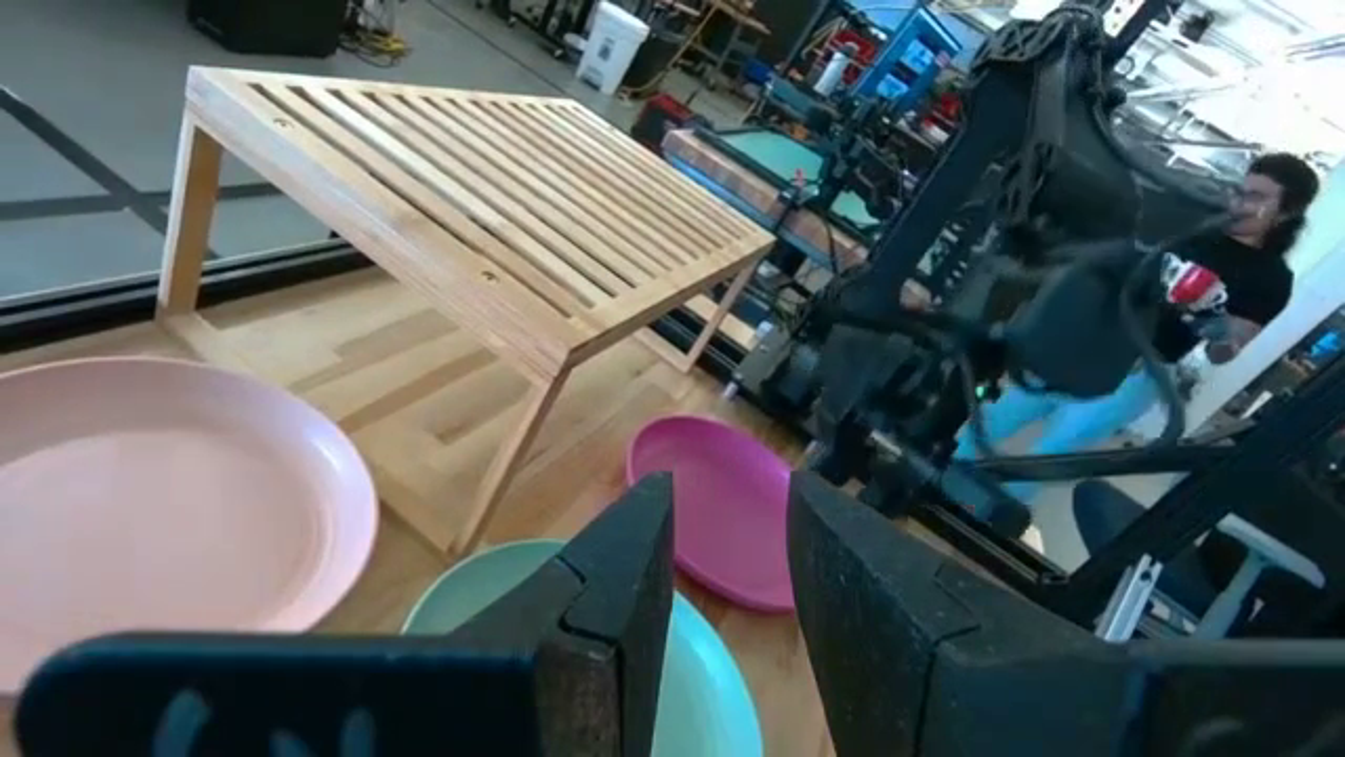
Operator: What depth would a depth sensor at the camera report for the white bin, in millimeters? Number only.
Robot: 4990
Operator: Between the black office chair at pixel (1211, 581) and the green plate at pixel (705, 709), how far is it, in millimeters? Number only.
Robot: 1962
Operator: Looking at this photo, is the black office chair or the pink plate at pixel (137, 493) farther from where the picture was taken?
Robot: black office chair
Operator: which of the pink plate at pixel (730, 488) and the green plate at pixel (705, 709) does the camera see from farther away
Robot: pink plate
